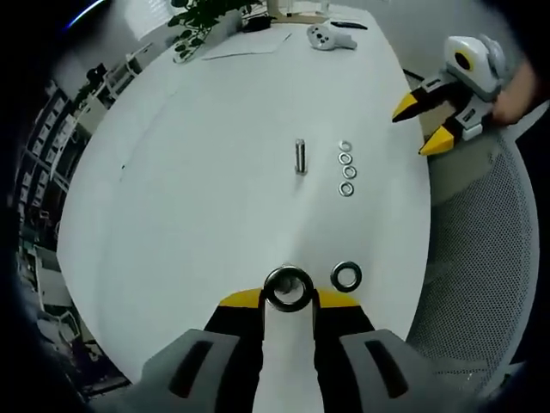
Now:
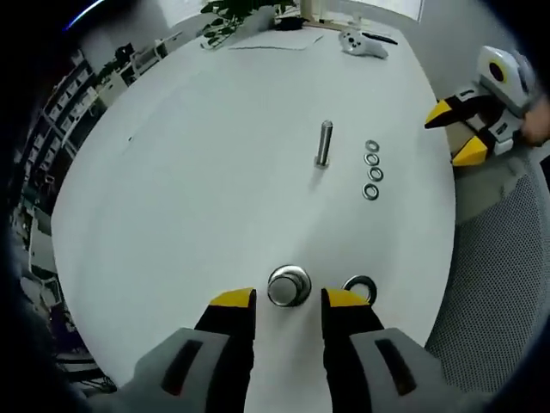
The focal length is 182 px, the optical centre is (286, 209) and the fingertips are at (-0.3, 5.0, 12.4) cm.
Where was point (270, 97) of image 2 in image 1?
[247, 109]
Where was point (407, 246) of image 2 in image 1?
[385, 232]
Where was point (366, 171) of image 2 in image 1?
[341, 171]
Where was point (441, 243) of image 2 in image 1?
[417, 225]
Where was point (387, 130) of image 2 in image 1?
[358, 127]
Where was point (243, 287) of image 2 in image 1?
[252, 288]
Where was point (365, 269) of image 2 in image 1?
[350, 257]
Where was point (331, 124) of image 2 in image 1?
[303, 142]
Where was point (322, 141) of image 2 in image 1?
[298, 156]
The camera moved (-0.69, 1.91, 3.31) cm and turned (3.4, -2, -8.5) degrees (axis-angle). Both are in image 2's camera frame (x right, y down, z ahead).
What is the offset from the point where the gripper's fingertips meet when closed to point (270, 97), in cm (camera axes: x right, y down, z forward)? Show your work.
Match in image 1: (247, 109)
Lens distortion: too large to triangulate
Depth by eye ≈ 25.2 cm
Right of the camera ≈ -2.6 cm
Down from the camera ≈ -17.9 cm
Offset = (right, down, depth) − fingertips = (-2.6, -17.9, 25.2) − (-0.3, 5.0, 12.4) = (-2.3, -22.9, 12.8) cm
Would the fingertips close on that exact spot? no
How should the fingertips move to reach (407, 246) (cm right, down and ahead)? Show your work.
Match in image 1: (385, 232)
Lens distortion: too large to triangulate
Depth by eye ≈ 15.7 cm
Right of the camera ≈ 12.7 cm
Down from the camera ≈ 3.9 cm
Offset = (right, down, depth) − fingertips = (12.7, 3.9, 15.7) − (-0.3, 5.0, 12.4) = (13.0, -1.1, 3.3) cm
Would the fingertips close on that exact spot? no
